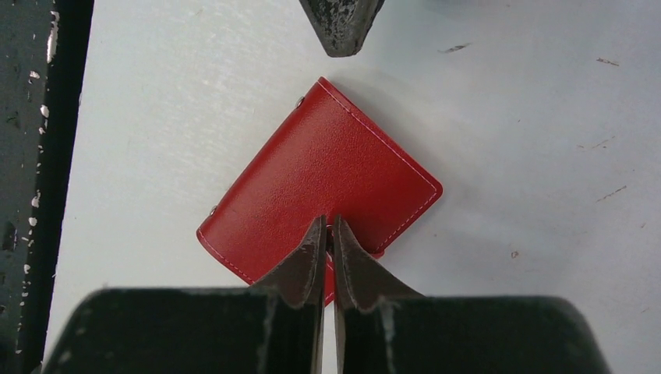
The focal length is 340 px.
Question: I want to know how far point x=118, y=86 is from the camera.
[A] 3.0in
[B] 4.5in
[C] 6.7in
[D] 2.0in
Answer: C

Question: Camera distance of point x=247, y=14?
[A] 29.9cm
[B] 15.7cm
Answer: B

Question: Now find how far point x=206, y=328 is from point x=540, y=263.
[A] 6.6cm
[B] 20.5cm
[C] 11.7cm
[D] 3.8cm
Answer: B

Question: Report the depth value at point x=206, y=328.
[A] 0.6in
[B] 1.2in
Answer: B

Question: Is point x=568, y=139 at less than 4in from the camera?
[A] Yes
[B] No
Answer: B

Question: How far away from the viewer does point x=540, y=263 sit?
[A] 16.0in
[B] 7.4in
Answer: B

